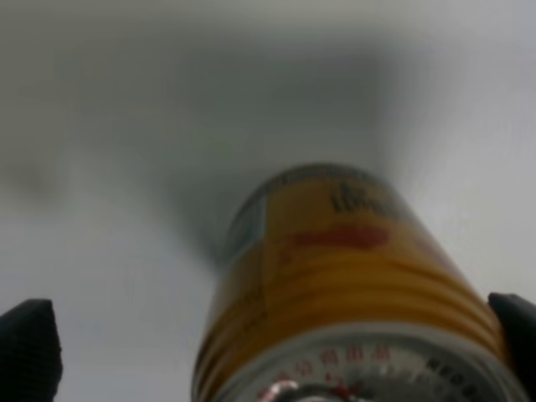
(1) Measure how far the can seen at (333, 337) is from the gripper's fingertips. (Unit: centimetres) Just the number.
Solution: 4.0
